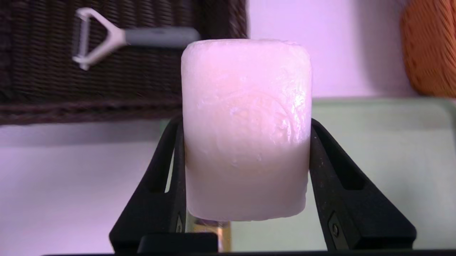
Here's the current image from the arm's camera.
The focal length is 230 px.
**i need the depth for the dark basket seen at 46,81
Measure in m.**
Looks like 0.270 m.

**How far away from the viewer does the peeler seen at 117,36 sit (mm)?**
The peeler seen at 117,36 sits about 263 mm away.

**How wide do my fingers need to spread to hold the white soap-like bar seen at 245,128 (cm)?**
Approximately 6.4 cm.

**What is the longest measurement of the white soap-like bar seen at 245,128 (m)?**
0.092 m end to end.

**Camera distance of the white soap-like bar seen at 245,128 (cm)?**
I'd say 11.1 cm.

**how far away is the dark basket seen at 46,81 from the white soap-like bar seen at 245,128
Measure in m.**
Roughly 0.281 m in a straight line.

